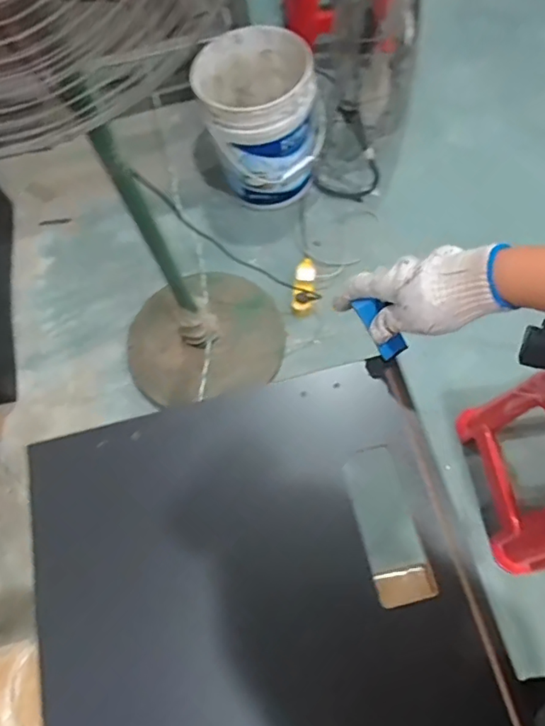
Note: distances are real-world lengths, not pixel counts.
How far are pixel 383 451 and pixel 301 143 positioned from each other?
119.9cm

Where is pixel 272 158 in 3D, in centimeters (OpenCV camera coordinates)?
(0.1, -56.6, 147.5)

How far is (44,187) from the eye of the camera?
1.743m

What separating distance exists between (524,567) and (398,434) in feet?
2.919

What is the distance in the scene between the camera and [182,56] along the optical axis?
163.0 cm

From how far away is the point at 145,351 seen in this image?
1.462 m

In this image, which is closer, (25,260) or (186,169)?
(25,260)

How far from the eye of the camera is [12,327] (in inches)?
62.16

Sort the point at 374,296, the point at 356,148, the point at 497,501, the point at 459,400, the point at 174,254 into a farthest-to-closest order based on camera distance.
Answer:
the point at 356,148 > the point at 174,254 > the point at 459,400 > the point at 497,501 > the point at 374,296

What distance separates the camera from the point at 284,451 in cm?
50.5

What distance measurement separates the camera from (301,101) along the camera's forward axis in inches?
53.70

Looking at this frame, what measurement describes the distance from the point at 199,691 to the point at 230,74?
59.92 inches

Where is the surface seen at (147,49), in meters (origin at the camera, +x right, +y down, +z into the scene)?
(-0.371, -0.930, 1.586)

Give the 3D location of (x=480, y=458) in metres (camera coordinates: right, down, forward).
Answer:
(0.480, 0.221, 1.230)

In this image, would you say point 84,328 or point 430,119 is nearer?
point 84,328

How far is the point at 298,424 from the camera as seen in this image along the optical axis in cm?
50.9

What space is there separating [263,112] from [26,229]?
0.895 meters

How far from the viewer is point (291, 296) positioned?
1.499 meters

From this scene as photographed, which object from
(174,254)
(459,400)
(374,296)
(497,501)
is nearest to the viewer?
(374,296)

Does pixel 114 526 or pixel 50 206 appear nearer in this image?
pixel 114 526

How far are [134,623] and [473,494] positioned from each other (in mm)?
1012

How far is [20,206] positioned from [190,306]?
858 millimetres

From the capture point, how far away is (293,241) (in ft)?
5.272
